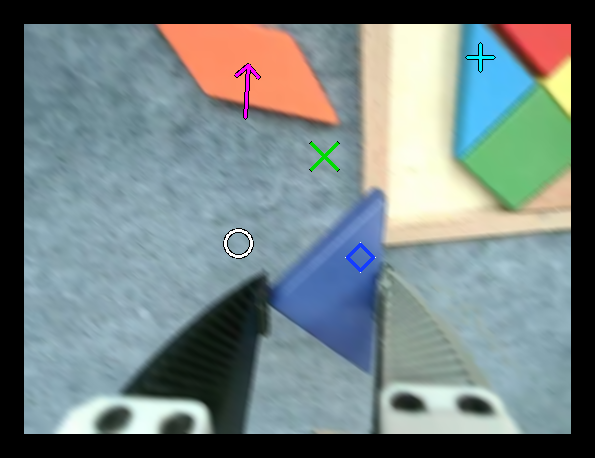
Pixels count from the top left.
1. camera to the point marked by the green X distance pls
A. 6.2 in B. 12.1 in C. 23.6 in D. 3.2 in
A
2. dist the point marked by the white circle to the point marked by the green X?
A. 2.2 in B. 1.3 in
A
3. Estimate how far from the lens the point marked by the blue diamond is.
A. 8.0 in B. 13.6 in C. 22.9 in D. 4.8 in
D
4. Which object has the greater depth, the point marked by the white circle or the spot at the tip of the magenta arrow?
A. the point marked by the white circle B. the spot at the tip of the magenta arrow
A
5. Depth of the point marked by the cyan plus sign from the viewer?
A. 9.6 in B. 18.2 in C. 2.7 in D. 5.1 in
D
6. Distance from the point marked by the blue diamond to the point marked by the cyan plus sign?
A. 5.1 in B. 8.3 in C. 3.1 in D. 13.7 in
C
